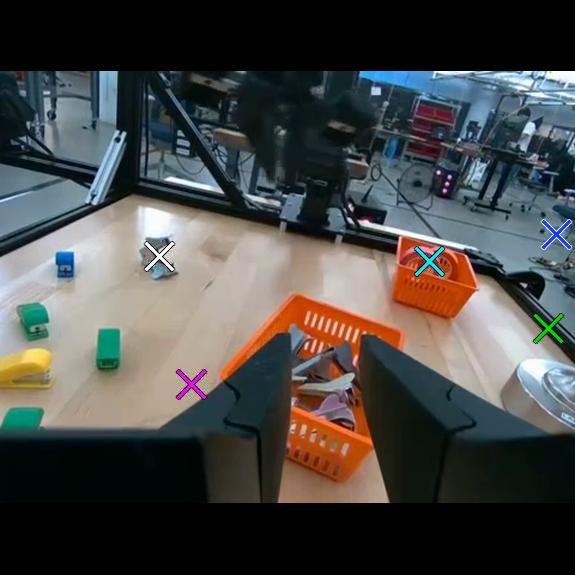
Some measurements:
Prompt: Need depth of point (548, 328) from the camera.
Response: around 56.0 centimetres

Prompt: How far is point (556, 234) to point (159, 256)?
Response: around 447.5 centimetres

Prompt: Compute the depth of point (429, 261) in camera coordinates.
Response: around 58.1 centimetres

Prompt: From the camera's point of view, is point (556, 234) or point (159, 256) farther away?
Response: point (556, 234)

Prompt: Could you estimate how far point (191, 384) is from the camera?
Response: around 32.0 centimetres

